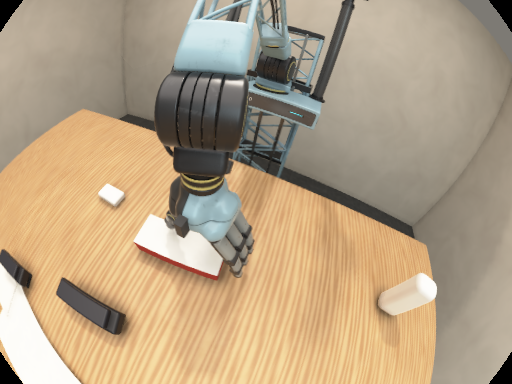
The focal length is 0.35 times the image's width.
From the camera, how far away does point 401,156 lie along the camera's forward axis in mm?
1407

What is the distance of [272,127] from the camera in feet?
5.846

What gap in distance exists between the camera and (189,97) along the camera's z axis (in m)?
0.128

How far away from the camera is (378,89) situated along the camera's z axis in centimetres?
114.1

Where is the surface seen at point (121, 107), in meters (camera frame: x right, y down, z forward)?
(-2.165, -1.360, 2.140)

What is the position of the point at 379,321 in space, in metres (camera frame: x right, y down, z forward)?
(0.361, 0.379, 0.348)

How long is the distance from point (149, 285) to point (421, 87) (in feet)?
6.950

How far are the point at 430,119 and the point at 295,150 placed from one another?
4.876ft

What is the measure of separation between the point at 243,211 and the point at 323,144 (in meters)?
1.461

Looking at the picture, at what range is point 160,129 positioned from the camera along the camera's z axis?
0.453 feet

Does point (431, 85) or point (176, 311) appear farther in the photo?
point (431, 85)

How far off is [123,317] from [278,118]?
5.996ft

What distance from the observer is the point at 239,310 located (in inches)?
13.62

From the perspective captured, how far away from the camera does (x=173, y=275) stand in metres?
0.367

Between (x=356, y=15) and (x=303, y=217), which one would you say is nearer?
(x=303, y=217)

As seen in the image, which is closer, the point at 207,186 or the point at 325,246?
the point at 207,186

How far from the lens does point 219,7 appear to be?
1.056m

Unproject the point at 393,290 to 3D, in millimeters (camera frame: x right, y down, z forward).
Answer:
(380, 272, 349)

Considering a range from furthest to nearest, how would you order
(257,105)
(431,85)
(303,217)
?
(431,85) > (257,105) > (303,217)

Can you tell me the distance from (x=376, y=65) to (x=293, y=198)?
1438 mm

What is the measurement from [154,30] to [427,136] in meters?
3.211

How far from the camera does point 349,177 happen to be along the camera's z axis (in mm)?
1813

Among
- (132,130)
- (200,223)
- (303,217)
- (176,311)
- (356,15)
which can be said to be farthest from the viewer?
(356,15)
